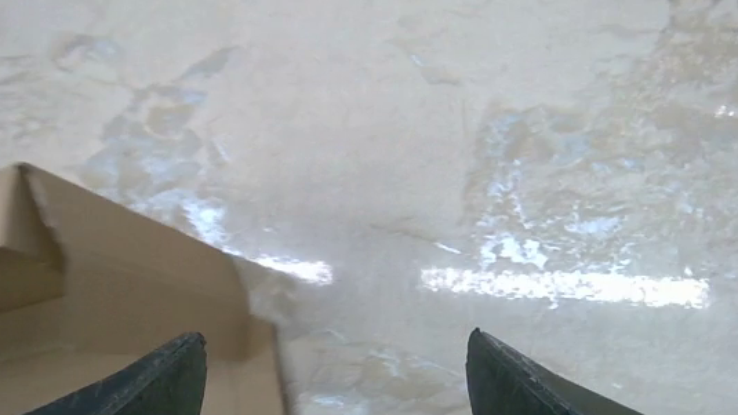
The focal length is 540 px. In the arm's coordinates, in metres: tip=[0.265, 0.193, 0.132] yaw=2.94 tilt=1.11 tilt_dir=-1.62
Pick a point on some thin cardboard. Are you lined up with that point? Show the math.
Thin cardboard: pixel (31, 326)
Going straight down, the gripper lands at: (405, 364)
Gap right in the picture ≈ -0.215 m
Gap up in the picture ≈ 0.023 m
Picture right, in the arm's axes = (cos(yaw), sin(yaw)) = (cos(2.94), sin(2.94)) = (-0.980, 0.200)
Picture up, in the arm's axes = (-sin(yaw), cos(yaw)) = (-0.200, -0.980)
Move = gap right * picture right + gap up * picture up = -0.215 * (-0.980, 0.200) + 0.023 * (-0.200, -0.980) = (0.206, -0.066) m
New position = tip + move = (0.265, 0.193) + (0.206, -0.066) = (0.471, 0.127) m
Distance to move = sqrt(0.206^2 + (-0.066)^2) = 0.216 m
Lined up (within 0.02 m)? 0.216 >= 0.02, so no
